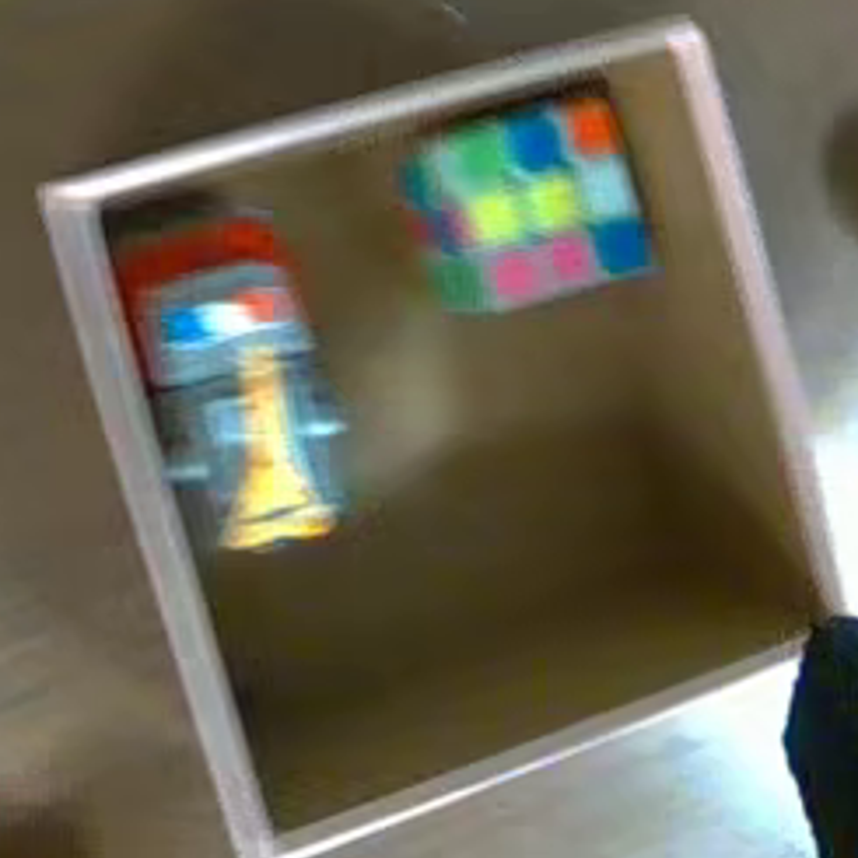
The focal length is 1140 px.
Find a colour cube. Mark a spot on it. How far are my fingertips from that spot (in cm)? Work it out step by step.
Where the fingertips would meet: at (266, 686), depth: about 9.5 cm
Colour cube: at (520, 180), depth: about 35.9 cm
Ahead = object depth - fingertip depth = 35.9 - 9.5 = 26.4 cm
Right of the fingertips: about 7.7 cm
Down from the fingertips: about -6.7 cm
Distance = sqrt(ahead^2 + right^2 + down^2) = sqrt(26.4^2 + 7.7^2 + (-6.7)^2) = 28.3 cm
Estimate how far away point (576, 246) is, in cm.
36.2
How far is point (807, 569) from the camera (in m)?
0.345
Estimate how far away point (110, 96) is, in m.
0.393
